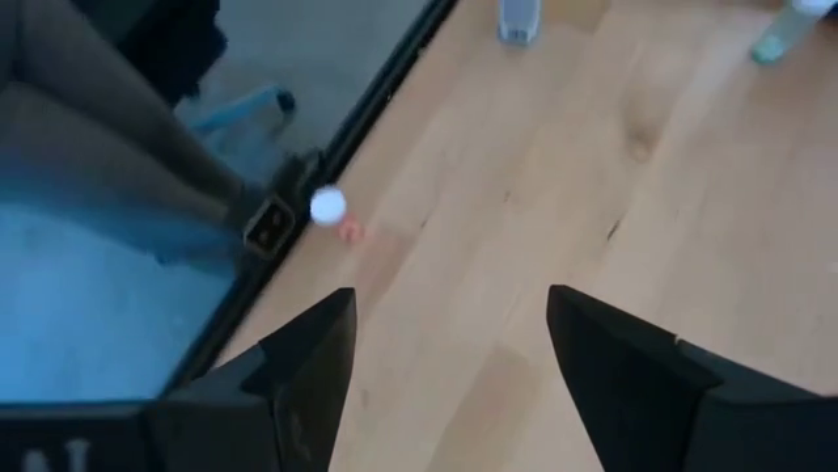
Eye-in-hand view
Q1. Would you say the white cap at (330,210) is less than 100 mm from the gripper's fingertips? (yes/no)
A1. no

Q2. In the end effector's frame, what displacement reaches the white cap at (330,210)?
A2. left by 75 mm, down by 40 mm, forward by 207 mm

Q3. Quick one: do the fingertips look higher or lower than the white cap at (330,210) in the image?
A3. lower

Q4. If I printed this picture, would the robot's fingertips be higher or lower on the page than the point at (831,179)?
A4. lower

